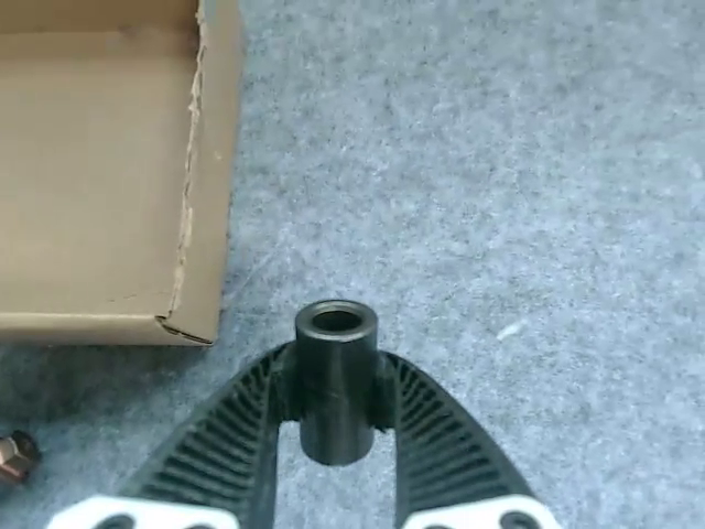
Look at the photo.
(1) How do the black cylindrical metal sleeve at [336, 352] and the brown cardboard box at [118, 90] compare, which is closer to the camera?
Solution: The black cylindrical metal sleeve
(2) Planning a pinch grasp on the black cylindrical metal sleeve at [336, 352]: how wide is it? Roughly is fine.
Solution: 2 centimeters
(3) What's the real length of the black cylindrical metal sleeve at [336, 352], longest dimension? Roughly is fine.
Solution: 4 centimeters
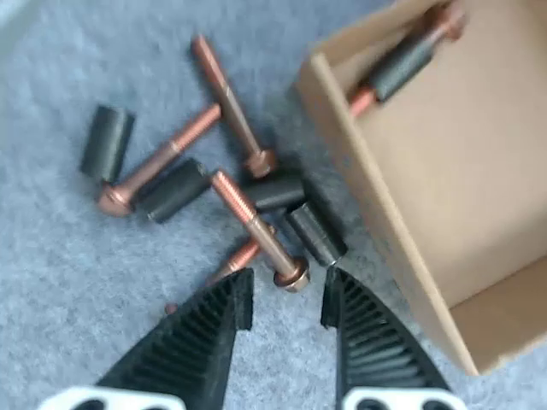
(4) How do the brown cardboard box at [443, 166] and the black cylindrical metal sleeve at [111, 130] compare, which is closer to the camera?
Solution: The black cylindrical metal sleeve
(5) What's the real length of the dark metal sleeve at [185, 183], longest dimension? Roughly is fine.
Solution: 3 centimeters
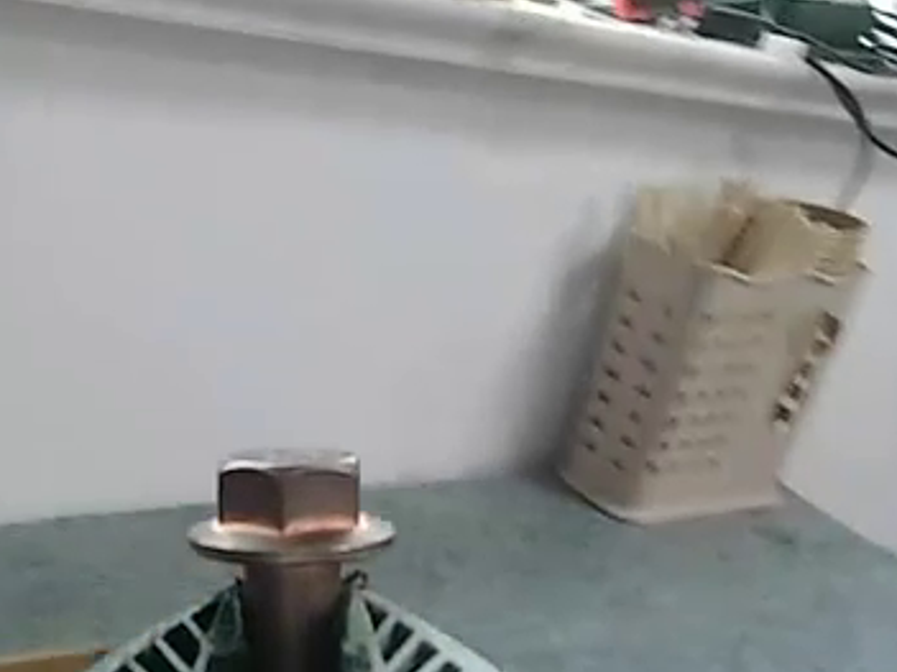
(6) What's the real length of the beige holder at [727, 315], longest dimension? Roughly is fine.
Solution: 20 centimeters
